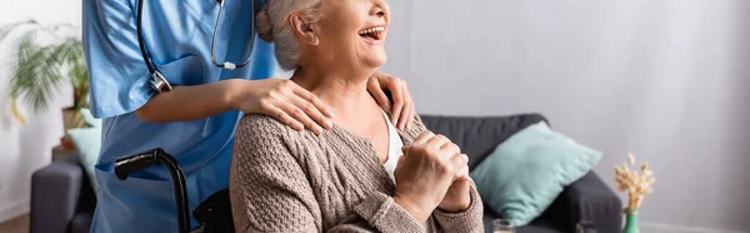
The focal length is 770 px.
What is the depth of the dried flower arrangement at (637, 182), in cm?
259.4
